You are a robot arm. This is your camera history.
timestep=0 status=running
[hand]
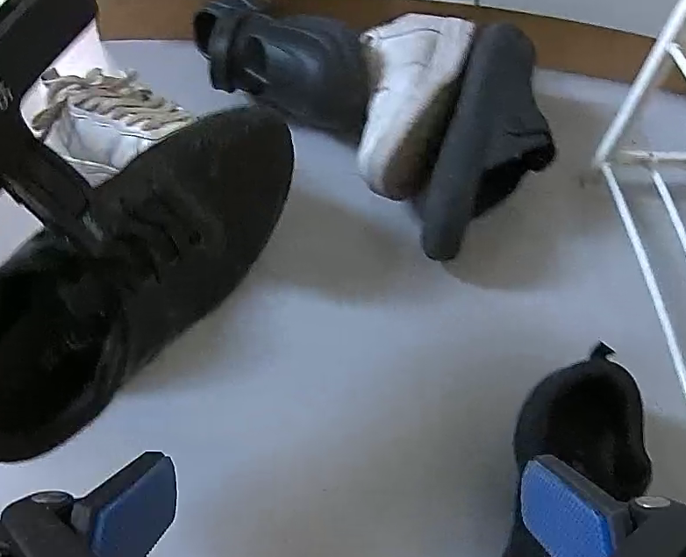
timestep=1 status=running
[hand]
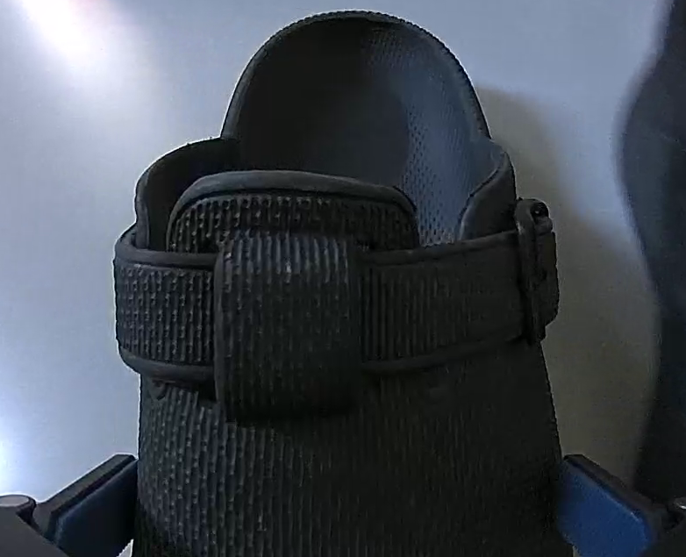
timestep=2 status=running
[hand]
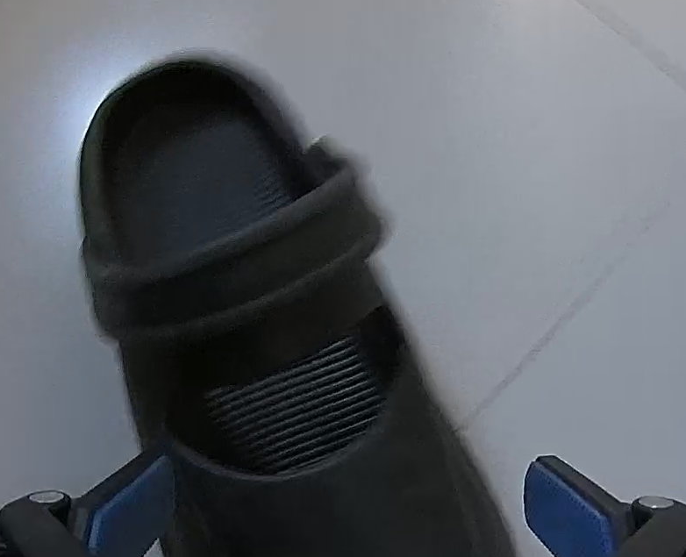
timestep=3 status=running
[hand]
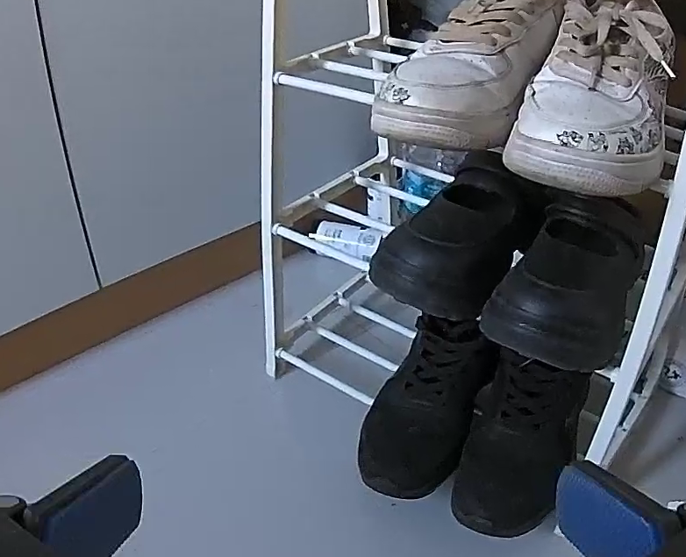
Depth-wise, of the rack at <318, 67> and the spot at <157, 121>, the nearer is the rack at <318, 67>.
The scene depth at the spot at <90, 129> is 28.5 inches.
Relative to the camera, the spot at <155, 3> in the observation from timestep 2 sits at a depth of 12.9 inches.
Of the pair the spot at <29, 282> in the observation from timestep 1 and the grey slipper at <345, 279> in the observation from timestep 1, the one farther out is the spot at <29, 282> in the observation from timestep 1.
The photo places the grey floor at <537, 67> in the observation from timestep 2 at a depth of 12.4 inches.
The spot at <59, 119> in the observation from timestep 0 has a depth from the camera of 22.2 inches.
